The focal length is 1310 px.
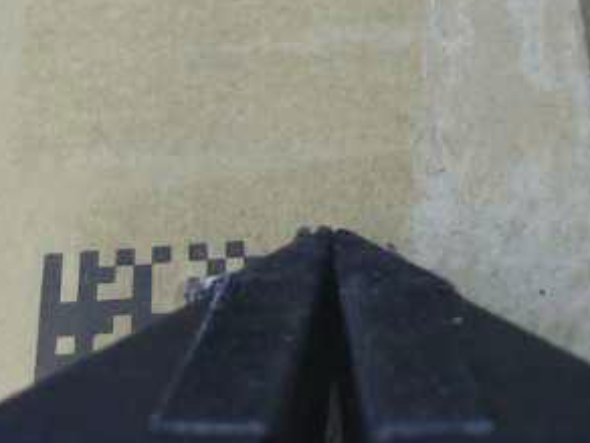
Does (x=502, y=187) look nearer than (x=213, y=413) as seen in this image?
No

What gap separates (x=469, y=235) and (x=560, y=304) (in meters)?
0.016

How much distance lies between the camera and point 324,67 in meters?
0.195

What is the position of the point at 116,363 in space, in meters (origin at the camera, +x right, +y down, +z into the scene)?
(-0.016, 0.012, 0.115)

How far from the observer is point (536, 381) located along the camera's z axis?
10.5 cm

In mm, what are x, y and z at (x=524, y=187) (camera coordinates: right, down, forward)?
(32, -5, 180)

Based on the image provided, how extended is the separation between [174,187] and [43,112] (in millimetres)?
25

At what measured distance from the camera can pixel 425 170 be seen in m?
0.183

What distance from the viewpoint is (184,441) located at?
0.096 meters

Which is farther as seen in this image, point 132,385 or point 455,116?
point 455,116

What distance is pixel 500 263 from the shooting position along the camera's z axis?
174 mm

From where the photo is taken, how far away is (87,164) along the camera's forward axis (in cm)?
19.3

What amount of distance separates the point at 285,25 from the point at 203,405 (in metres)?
0.108

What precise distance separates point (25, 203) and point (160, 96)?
26 millimetres

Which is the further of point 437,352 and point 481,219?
point 481,219

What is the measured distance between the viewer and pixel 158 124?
19.4cm

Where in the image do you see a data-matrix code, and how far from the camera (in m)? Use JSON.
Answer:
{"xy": [114, 298], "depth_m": 0.181}

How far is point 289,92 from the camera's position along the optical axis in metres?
0.194
